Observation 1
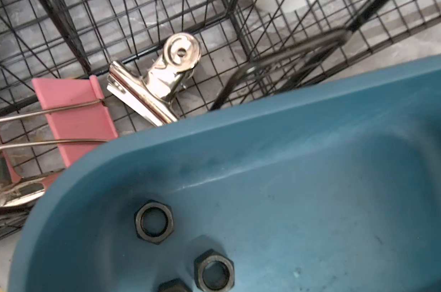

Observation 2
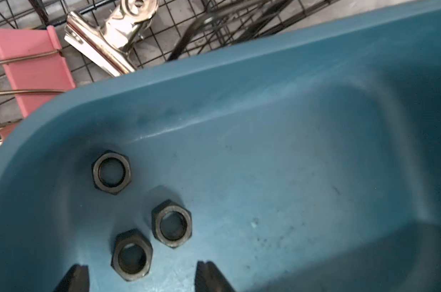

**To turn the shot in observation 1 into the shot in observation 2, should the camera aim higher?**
No.

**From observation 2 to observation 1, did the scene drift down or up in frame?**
Down.

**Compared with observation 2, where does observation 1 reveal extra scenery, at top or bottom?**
Top.

